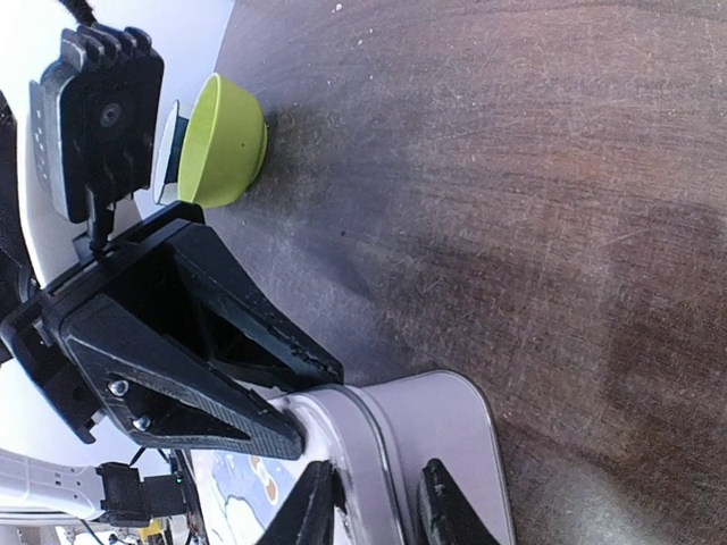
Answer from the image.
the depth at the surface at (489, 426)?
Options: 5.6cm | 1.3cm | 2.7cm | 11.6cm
11.6cm
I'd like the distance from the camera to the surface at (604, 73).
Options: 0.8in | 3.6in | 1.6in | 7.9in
3.6in
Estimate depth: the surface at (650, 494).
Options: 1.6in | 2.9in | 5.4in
2.9in
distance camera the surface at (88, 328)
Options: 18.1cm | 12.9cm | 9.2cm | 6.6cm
9.2cm
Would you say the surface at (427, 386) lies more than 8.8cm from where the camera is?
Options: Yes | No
Yes
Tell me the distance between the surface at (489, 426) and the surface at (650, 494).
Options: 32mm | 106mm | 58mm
58mm
